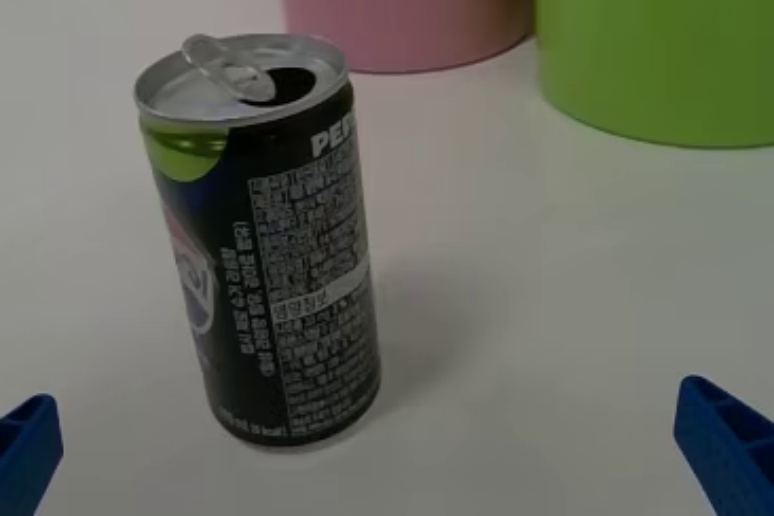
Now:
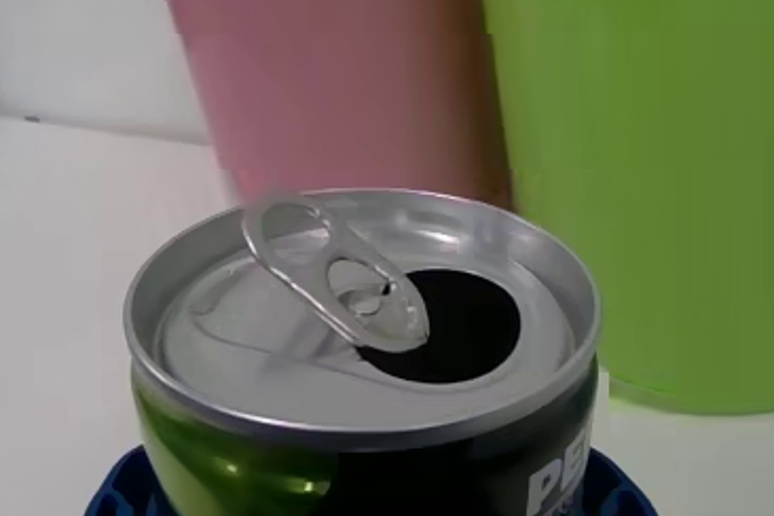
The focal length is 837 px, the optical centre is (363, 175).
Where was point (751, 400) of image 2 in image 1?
[722, 130]
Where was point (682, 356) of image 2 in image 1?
[664, 81]
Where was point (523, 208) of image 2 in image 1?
out of view
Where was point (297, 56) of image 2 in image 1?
out of view
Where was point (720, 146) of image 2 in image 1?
out of view
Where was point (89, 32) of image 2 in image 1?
out of view
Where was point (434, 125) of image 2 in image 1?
out of view
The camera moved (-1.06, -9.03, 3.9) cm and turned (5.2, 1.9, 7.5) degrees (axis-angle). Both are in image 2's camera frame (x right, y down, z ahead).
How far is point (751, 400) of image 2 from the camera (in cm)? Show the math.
Same point in image 1: (722, 130)
Lens distortion: small
Corrected for the turn = (722, 130) rotated by (-5.2, -1.9, -7.5) degrees = (685, 162)
Disparity in y = 162 - 400 = -238 px
Pixels from centre = 162 - 175 = -13 px
Depth = (focal length * move down - pixels from centre * move ahead) / disparity = (837 * (-9.03) - (-13) * 3.9) / (-238) = (-7558.11 - (-50.7)) / (-238) = -7507.41 / (-238) = 31.5 cm
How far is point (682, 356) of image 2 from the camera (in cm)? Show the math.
Same point in image 1: (664, 81)
Lens distortion: small
Corrected for the turn = (664, 81) rotated by (-5.2, -1.9, -7.5) degrees = (621, 122)
Disparity in y = 122 - 356 = -234 px
Pixels from centre = 122 - 175 = -53 px
Depth = (focal length * move down - pixels from centre * move ahead) / disparity = (837 * (-9.03) - (-53) * 3.9) / (-234) = (-7558.11 - (-206.7)) / (-234) = -7351.41 / (-234) = 31.4 cm
